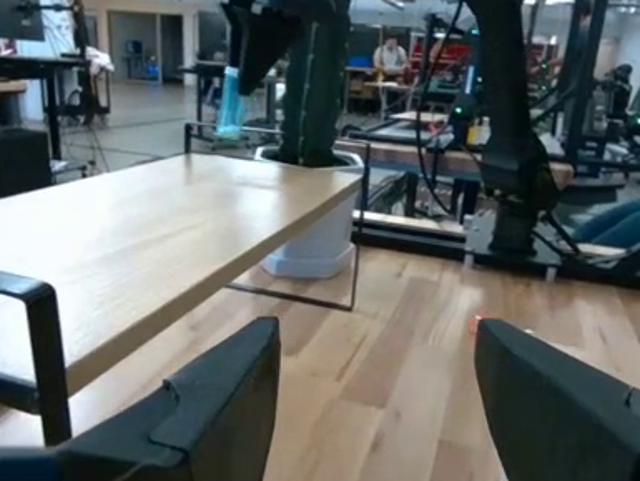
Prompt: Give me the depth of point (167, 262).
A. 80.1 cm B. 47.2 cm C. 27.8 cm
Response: C

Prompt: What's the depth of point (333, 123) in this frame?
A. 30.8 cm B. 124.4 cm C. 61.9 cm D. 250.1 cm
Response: C

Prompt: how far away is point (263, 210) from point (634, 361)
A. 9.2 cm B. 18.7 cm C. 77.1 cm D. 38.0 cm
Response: D

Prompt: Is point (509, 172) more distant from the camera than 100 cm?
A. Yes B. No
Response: B

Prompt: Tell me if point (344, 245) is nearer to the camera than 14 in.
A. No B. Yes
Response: A

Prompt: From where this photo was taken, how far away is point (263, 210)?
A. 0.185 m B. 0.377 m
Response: B

